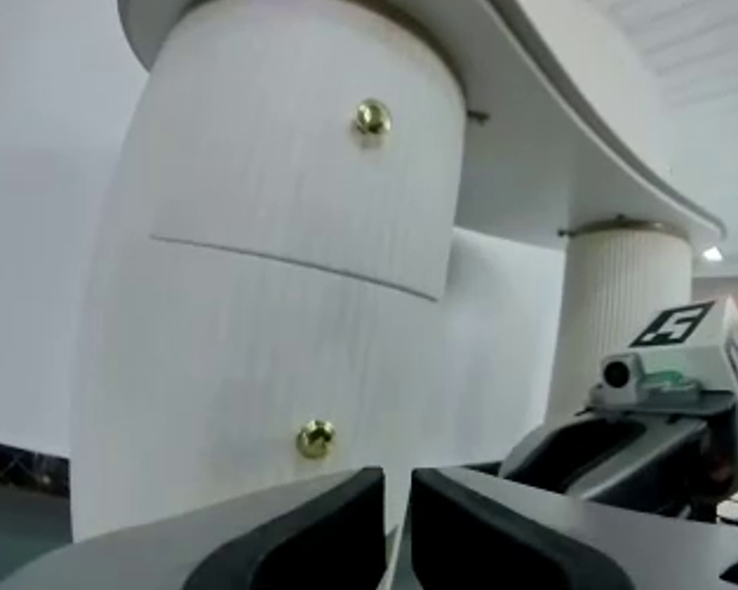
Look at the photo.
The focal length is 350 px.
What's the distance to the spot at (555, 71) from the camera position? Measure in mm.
roughly 302 millimeters
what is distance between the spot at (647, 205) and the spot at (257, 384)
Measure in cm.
roughly 63.9 centimeters
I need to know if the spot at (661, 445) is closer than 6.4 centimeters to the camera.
no
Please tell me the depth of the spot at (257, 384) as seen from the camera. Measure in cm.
roughly 21.4 centimeters
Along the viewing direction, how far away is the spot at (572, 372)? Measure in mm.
roughly 638 millimeters
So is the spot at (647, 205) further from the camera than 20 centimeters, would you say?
yes
